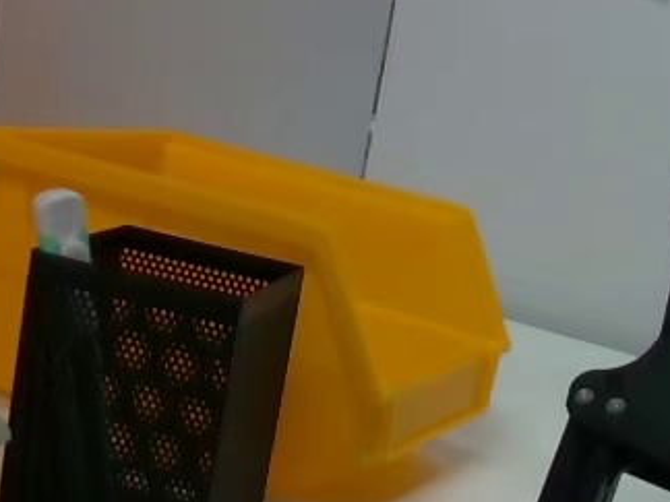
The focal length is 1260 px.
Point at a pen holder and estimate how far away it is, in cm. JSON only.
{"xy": [156, 343], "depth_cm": 40.9}
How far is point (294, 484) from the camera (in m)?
0.53
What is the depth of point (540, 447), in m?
0.68
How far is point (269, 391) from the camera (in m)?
0.47
